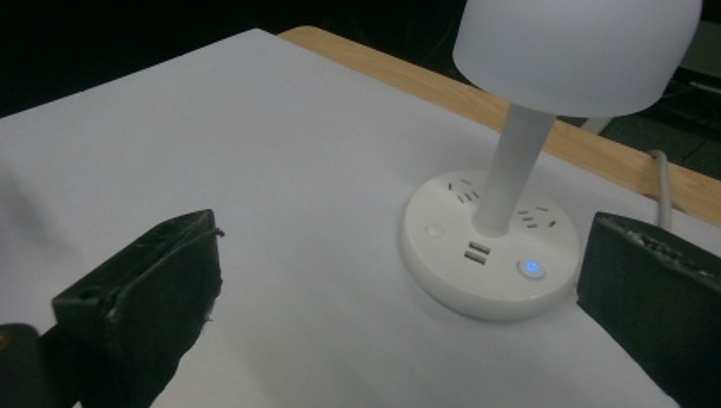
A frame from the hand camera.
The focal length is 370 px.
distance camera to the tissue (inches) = Not in this picture.
small blue button pixel = (533, 266)
